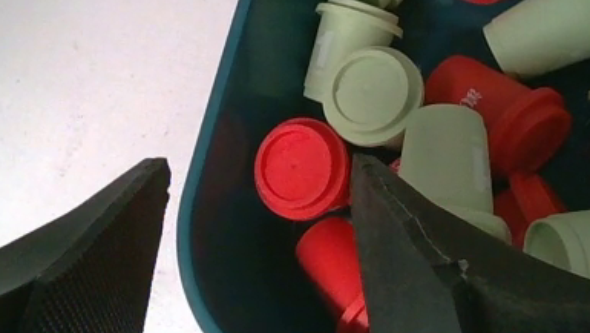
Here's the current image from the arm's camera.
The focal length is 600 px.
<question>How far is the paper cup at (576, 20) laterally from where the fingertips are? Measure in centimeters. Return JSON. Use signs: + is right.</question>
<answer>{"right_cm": 11.3}</answer>
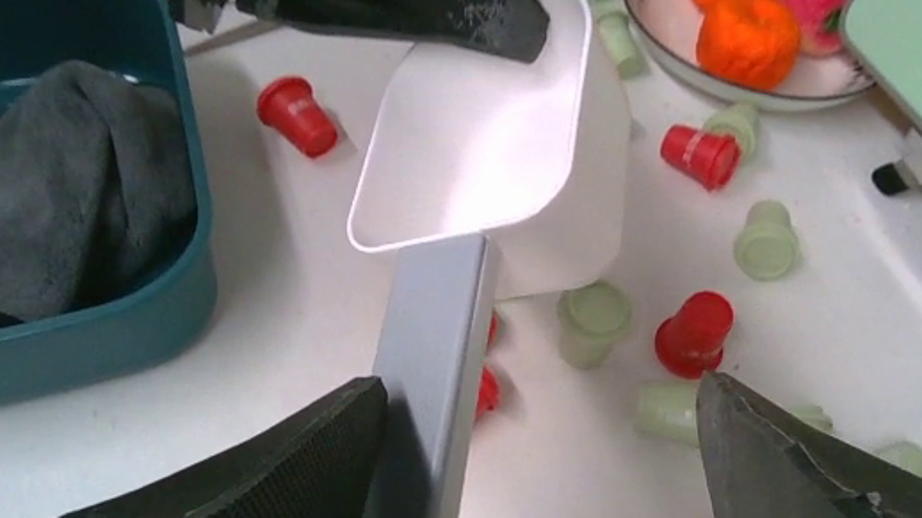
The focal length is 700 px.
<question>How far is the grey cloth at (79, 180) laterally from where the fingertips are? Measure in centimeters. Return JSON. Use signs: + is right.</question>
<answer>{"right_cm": -20.1}</answer>
